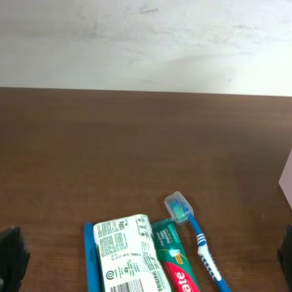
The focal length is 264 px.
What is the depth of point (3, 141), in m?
0.428
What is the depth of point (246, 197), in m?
0.338
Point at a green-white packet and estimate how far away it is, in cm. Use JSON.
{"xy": [126, 251], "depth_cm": 23.5}
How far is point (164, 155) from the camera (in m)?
0.409
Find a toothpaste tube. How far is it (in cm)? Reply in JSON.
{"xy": [174, 263], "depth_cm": 24.1}
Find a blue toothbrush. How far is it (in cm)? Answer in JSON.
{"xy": [200, 242], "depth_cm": 26.8}
